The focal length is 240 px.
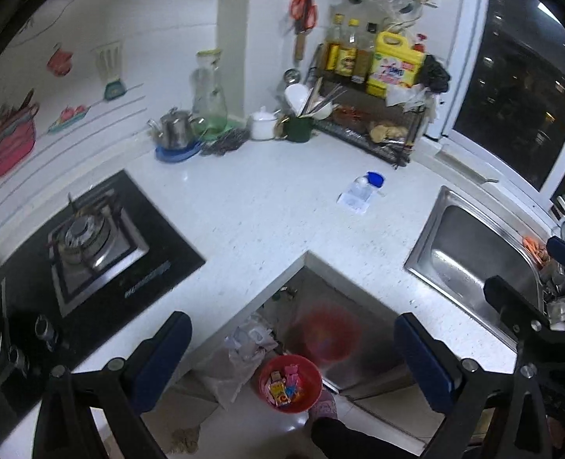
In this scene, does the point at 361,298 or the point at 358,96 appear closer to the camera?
the point at 361,298

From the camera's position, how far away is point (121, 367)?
5.9 centimetres

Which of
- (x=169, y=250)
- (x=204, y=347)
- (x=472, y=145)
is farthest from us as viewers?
(x=472, y=145)

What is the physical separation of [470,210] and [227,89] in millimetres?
783

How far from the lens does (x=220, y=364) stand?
65.9 centimetres

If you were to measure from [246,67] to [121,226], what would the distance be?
19.32 inches

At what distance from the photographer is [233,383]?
0.736 m

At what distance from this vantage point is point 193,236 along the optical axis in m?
0.380

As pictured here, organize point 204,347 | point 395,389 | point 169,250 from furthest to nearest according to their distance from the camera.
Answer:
point 395,389 > point 169,250 > point 204,347

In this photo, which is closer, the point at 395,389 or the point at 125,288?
the point at 125,288

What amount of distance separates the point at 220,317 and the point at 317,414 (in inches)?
30.94

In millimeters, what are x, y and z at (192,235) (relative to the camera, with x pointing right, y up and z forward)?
(-152, -10, 381)

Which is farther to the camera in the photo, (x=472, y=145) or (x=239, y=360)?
(x=239, y=360)

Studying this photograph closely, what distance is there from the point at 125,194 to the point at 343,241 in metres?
0.460

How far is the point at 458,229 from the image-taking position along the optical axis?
555mm

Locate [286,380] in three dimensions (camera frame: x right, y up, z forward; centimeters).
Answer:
(1.1, -57.6, 78.2)

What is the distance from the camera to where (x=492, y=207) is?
0.525m

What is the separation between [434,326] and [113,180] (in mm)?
722

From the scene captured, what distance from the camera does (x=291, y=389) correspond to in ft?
2.496

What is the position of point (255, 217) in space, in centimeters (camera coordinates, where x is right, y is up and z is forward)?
(-4.8, 2.1, 42.1)

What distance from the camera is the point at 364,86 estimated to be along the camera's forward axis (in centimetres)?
57.6

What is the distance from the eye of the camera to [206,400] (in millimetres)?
551

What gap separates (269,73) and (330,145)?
0.916ft
